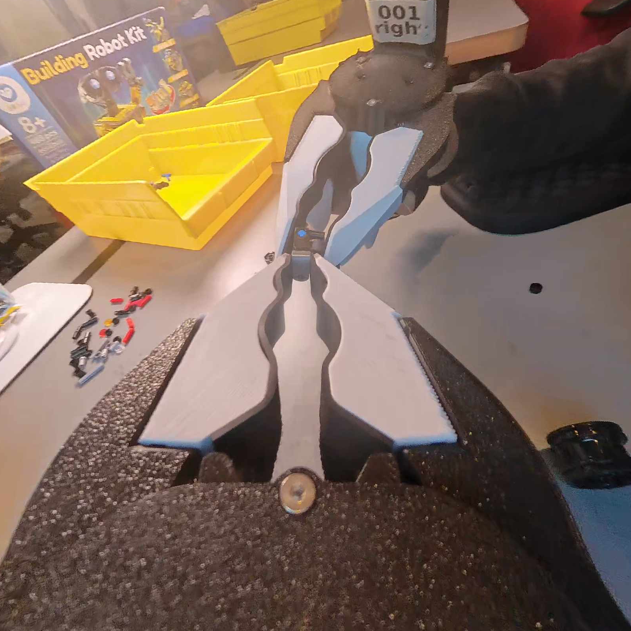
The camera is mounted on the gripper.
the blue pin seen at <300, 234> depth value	0.156 meters
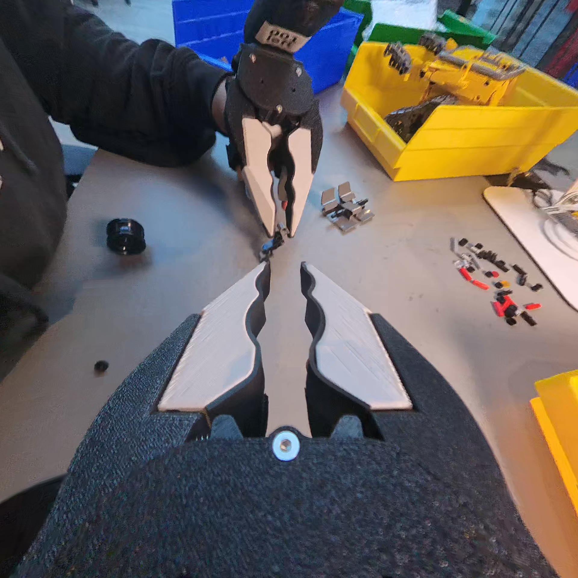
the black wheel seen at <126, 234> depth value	0.219 meters
